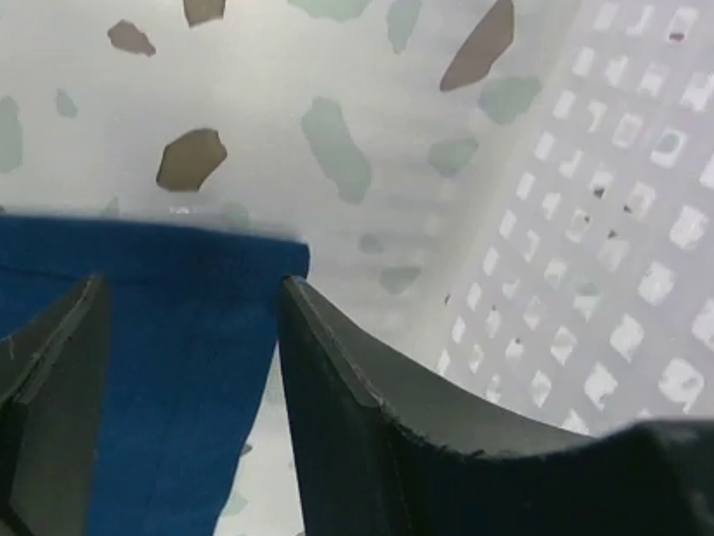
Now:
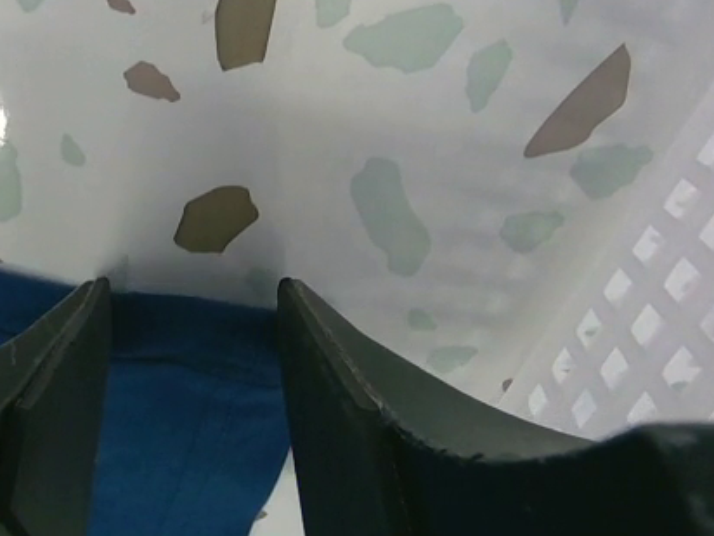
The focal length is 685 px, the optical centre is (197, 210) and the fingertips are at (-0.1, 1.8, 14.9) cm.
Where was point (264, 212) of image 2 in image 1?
[231, 151]
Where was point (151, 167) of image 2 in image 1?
[134, 115]
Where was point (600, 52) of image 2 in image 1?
out of view
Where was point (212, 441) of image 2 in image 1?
[199, 372]
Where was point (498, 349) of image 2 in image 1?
[437, 267]
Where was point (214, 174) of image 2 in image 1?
[187, 119]
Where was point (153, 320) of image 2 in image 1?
[141, 246]
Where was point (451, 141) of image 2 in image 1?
[380, 80]
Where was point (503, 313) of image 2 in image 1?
[438, 232]
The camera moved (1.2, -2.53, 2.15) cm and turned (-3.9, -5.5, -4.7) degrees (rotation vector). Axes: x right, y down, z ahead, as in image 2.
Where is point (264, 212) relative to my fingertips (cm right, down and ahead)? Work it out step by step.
Same point in image 1: (231, 151)
Lens distortion: small
With the camera's turn undone = (231, 151) rotated by (3.9, 5.5, 4.7) degrees = (305, 109)
Shift in y = 109 - 212 = -103 px
Pixels from centre = 109 - 210 = -101 px
Depth = (focal length · move down - pixels from centre · move ahead) / shift = (685 · (-2.53) - (-101) · 2.15) / (-103) = (-1733.05 - (-217.15)) / (-103) = -1515.9 / (-103) = 14.7 cm
Right of the camera = (x - centre x) · depth / focal length = (264 - 197) · 14.7 / 685 = 1.4 cm
Down from the camera = (y - centre y) · depth / focal length = (212 - 210) · 14.7 / 685 = 0.0 cm
Offset = (right, down, depth) - fingertips = (1.4, 0.0, 14.7) - (-0.1, 1.8, 14.9) = (1.5, -1.8, -0.2) cm
Would closing now pinch that exact spot? maybe
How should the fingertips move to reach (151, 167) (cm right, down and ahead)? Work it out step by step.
Same point in image 1: (134, 115)
Lens distortion: small
With the camera's turn undone = (134, 115) rotated by (3.9, 5.5, 4.7) degrees = (210, 65)
Shift in y = 65 - 167 = -102 px
Pixels from centre = 65 - 210 = -145 px
Depth = (focal length · move down - pixels from centre · move ahead) / shift = (685 · (-2.53) - (-145) · 2.15) / (-102) = (-1733.05 - (-311.75)) / (-102) = -1421.3 / (-102) = 13.9 cm
Right of the camera = (x - centre x) · depth / focal length = (151 - 197) · 13.9 / 685 = -0.9 cm
Down from the camera = (y - centre y) · depth / focal length = (167 - 210) · 13.9 / 685 = -0.9 cm
Offset = (right, down, depth) - fingertips = (-0.9, -0.9, 13.9) - (-0.1, 1.8, 14.9) = (-0.8, -2.7, -1.0) cm
Would closing now pinch that exact spot? no
